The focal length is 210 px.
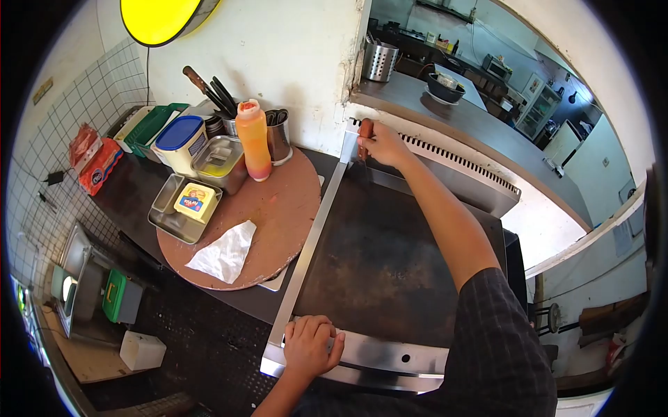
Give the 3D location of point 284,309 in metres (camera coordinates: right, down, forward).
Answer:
(-0.099, 0.186, 0.394)

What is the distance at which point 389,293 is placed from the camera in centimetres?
46.4

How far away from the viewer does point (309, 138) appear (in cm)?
72.6

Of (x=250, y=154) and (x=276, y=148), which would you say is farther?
(x=276, y=148)

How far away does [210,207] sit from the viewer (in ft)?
1.868

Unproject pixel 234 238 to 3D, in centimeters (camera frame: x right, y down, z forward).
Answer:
(-26.9, 5.7, 53.5)

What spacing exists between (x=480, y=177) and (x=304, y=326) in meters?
0.596

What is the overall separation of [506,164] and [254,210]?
2.668ft

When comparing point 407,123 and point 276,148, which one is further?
point 276,148

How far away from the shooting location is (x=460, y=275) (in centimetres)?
27.4

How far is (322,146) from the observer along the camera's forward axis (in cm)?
74.1

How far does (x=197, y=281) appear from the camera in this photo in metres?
0.491

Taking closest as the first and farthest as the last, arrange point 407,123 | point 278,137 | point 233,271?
1. point 233,271
2. point 407,123
3. point 278,137

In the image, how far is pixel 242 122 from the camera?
446mm

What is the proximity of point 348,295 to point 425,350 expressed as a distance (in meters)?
0.239

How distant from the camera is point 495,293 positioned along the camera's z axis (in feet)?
0.682

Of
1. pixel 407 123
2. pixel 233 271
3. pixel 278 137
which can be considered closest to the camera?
pixel 233 271

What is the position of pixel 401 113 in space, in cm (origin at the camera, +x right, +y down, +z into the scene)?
(19.3, -29.4, 53.5)

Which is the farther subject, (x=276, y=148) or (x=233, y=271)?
(x=276, y=148)

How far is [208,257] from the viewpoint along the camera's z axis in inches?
19.85

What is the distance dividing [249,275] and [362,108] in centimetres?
56.6

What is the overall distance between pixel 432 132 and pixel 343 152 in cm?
28.1

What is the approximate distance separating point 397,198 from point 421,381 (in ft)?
1.600
